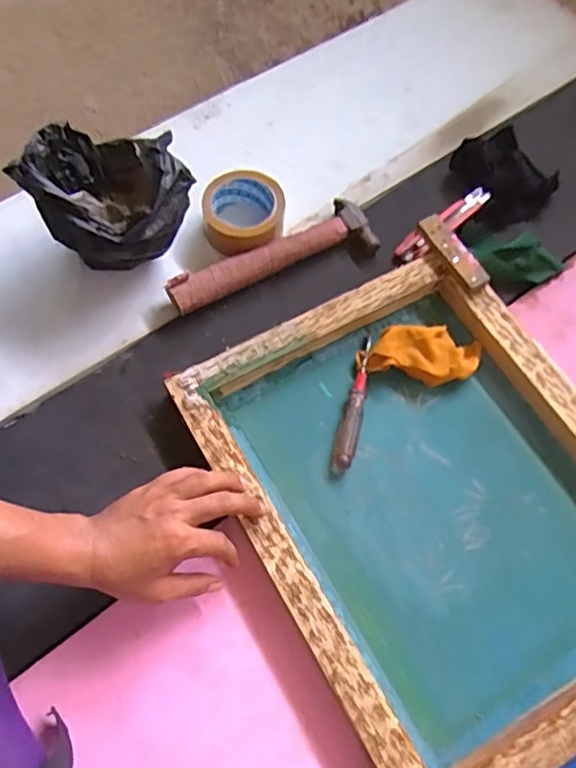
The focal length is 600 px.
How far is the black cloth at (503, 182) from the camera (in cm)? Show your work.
Edge pixels: (461, 142), (539, 215)
Real size parallel to the image plane: about 13.8 cm
Size in the image = sqrt((539 - 461)^2 + (215 - 142)^2) = 107 px
Distance from the camera = focal length * real size / size in the image = 600 * 13.8 / 107 = 77.4 cm
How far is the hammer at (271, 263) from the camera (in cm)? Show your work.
Edge pixels: (165, 289), (368, 221)
Real size parallel to the image plane: about 25.5 cm
Size in the image = sqrt((368 - 165)^2 + (289 - 221)^2) = 214 px
Distance from the camera = focal length * real size / size in the image = 600 * 25.5 / 214 = 71.5 cm
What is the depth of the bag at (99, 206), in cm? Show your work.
Edge pixels: (3, 172), (191, 173)
Real size parallel to the image plane: about 21.4 cm
Size in the image = sqrt((191 - 3)^2 + (173 - 172)^2) = 188 px
Distance from the camera = focal length * real size / size in the image = 600 * 21.4 / 188 = 68.3 cm
